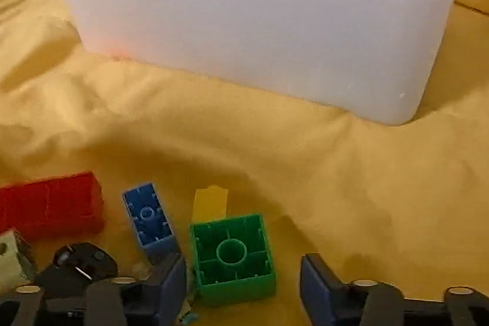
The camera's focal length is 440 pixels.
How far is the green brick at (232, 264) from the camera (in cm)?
18.1
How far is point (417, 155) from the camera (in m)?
0.221
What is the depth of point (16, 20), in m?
0.328
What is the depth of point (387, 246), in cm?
18.7
